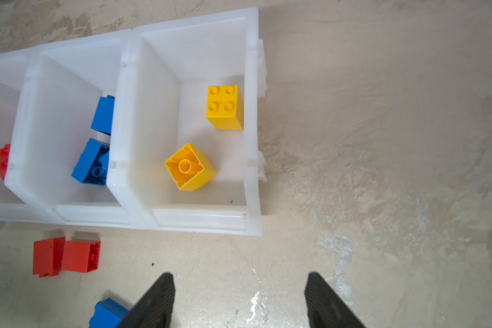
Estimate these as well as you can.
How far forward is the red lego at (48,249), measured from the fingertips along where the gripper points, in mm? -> I'd say 132 mm.
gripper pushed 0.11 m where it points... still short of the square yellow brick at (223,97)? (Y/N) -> Y.
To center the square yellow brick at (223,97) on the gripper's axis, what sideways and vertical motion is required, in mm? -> Move the gripper 14 mm left and 53 mm up.
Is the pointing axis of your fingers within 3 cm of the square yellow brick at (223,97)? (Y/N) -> N.
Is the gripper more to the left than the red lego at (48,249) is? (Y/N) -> N.
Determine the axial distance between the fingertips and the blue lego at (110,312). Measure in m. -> Around 0.079 m forward.
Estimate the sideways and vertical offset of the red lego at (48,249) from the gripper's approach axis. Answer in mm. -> To line the gripper up with the red lego at (48,249) in its own frame, it should move 237 mm left and 115 mm down.
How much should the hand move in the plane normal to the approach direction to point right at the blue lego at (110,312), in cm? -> Aligning the claw with the blue lego at (110,312) in gripper coordinates takes 14.1 cm left and 15.0 cm down.
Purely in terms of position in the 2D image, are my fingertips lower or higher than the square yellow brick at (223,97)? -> In the 2D image, the fingertips appear lower than the square yellow brick at (223,97).
